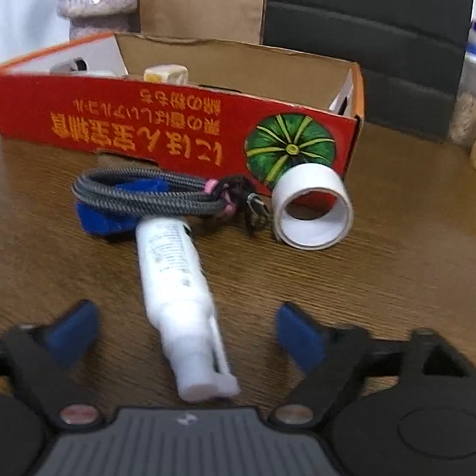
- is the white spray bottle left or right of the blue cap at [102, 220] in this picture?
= right
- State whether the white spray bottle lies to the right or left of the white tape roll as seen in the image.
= left
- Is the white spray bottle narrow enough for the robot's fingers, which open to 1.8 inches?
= yes
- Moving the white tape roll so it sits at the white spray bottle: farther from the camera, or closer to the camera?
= closer
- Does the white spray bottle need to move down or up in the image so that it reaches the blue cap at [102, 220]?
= up
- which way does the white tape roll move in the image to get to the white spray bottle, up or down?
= down
